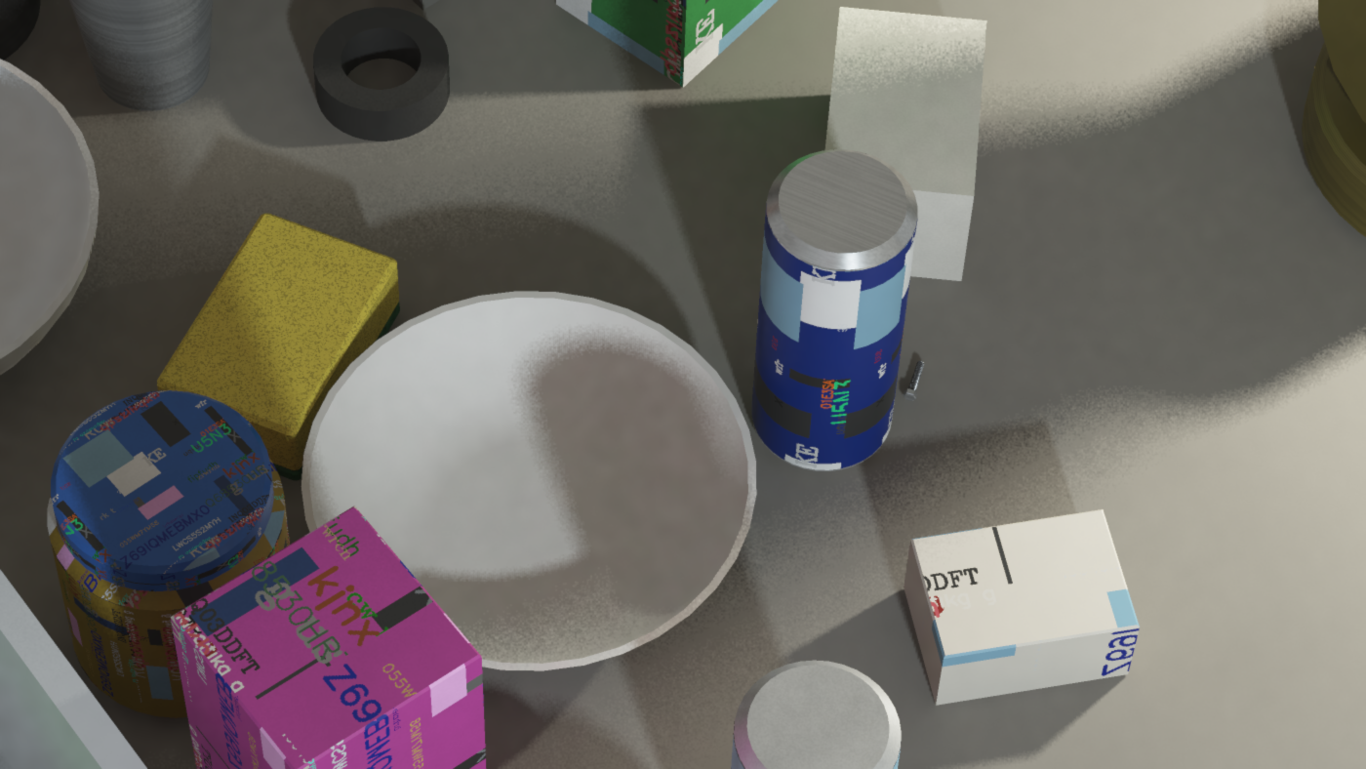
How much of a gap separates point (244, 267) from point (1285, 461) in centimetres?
39.9

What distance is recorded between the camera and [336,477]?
4.365 feet

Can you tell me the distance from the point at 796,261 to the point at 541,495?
15.3 centimetres

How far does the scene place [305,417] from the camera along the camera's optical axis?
1.336m

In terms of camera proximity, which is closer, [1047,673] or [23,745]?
[23,745]

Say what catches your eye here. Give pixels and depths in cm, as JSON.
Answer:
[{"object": "bowl", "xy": [541, 471], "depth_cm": 135.7}, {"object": "box", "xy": [1020, 607], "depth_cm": 129.3}]

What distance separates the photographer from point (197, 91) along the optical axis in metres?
1.462

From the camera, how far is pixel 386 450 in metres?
1.351

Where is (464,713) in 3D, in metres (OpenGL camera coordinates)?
(-0.066, -0.100, -1.104)

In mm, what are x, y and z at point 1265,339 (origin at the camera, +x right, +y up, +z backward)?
(225, 18, -1406)

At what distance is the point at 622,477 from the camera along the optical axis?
1.357 meters

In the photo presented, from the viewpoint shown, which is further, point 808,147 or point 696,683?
point 808,147

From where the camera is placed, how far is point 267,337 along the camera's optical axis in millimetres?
1354

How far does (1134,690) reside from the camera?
4.313 ft

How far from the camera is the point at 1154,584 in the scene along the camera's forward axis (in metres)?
1.341

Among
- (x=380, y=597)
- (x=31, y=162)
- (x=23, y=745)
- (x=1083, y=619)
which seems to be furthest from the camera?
(x=31, y=162)

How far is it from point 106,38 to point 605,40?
0.669ft

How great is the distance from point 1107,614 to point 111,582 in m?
0.349
